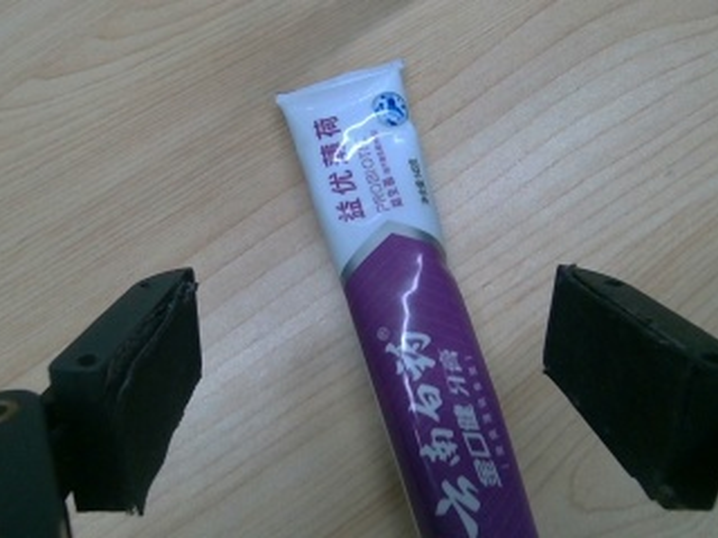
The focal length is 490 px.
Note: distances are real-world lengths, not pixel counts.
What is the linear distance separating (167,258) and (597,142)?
15.4cm

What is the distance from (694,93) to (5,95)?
257 millimetres

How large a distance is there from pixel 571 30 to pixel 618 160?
5.1cm

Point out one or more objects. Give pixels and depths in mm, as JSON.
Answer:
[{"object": "tube", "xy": [402, 337], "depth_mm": 137}]

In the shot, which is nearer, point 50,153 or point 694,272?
point 694,272

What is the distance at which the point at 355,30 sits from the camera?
0.183m

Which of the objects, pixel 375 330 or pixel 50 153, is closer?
pixel 375 330

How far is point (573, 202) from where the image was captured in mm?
166

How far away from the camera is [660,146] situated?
0.168 metres

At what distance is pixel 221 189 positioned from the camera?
0.174 metres

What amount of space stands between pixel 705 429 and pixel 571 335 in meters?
0.027

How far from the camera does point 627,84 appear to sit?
17.3 centimetres

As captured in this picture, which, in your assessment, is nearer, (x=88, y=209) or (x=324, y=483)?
(x=324, y=483)

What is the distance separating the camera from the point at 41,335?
0.545ft

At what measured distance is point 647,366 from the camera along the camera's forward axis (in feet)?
0.251

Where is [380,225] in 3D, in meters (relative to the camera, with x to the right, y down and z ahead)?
(0.006, -0.013, 0.149)

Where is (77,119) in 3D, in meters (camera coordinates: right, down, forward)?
(-0.110, -0.059, 0.182)

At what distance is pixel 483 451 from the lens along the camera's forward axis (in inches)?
5.18
